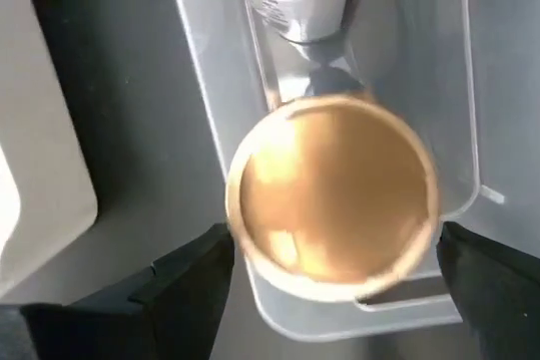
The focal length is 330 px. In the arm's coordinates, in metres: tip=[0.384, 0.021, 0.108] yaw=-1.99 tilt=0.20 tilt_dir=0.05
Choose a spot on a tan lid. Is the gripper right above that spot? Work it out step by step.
Tan lid: pixel (332, 196)
Where the gripper would land: (335, 239)
Error right in the picture: about -0.001 m
Error up in the picture: about 0.018 m
Picture right, in the arm's axes = (cos(yaw), sin(yaw)) = (cos(-1.99), sin(-1.99)) = (-0.407, -0.913)
Picture up, in the arm's axes = (-sin(yaw), cos(yaw)) = (0.913, -0.407)
Move = error right * picture right + error up * picture up = -0.001 * (-0.407, -0.913) + 0.018 * (0.913, -0.407) = (0.017, -0.006) m
Goal = tip + move = (0.384, 0.021) + (0.017, -0.006) = (0.401, 0.015) m
Length of the move = sqrt(0.017^2 + (-0.006)^2) = 0.018 m
Lined up (within 0.02 m)? 0.018 < 0.02, so yes
